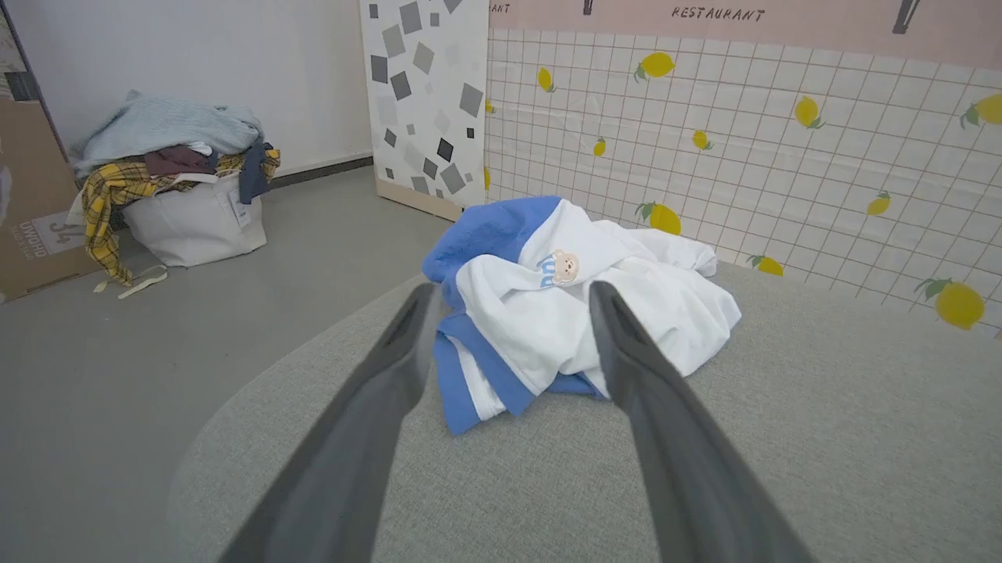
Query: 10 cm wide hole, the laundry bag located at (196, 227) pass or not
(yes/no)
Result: no
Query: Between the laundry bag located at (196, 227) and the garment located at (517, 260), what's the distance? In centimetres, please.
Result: 121 cm
